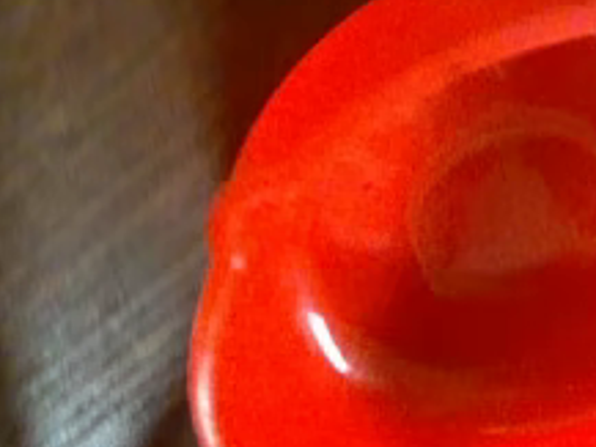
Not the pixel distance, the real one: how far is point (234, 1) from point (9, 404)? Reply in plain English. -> It's about 5.0 centimetres.
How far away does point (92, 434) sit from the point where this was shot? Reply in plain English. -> I'd estimate 10.0 centimetres.
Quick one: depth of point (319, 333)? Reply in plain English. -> Estimated at 9.0 centimetres.
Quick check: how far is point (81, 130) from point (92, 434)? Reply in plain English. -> It's about 3.6 centimetres.
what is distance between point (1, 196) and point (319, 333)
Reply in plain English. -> Looks like 3.4 centimetres.
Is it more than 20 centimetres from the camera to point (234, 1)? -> No.
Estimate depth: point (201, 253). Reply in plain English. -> I'd say 9.2 centimetres.
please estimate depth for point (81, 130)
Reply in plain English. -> About 8.4 centimetres.
